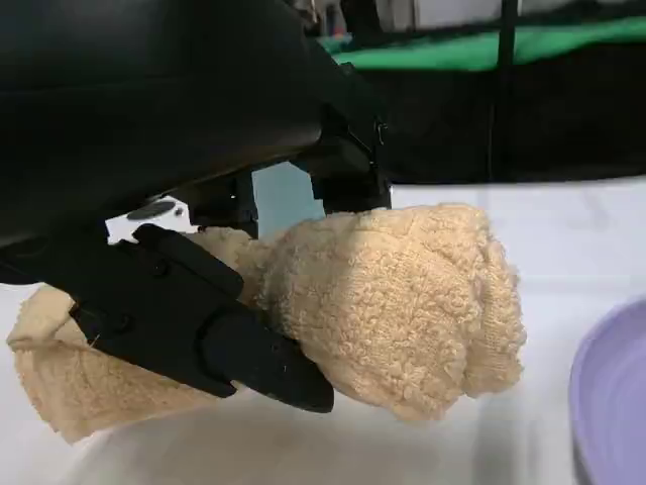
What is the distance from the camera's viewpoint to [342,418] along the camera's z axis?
0.19 m

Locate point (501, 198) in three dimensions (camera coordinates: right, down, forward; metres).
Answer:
(0.166, -0.044, 0.380)

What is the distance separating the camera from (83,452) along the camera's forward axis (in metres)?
0.19

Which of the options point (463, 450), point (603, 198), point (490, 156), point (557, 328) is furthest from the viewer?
point (490, 156)

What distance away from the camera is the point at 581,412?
0.475ft

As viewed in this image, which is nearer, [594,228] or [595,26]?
[594,228]

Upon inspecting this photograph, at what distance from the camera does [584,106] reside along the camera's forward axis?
66.0cm

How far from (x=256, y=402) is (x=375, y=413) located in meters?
0.06

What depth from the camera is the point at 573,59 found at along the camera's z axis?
63.8 centimetres

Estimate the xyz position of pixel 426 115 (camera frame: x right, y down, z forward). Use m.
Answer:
(0.192, -0.252, 0.776)

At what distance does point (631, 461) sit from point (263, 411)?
0.500 feet

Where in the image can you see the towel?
(404, 314)

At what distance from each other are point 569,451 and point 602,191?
287 mm

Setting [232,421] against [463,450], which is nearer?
[463,450]

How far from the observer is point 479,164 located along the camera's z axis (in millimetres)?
771

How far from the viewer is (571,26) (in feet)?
2.46

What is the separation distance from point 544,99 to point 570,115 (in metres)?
0.05

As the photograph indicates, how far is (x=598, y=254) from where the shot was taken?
0.897 ft
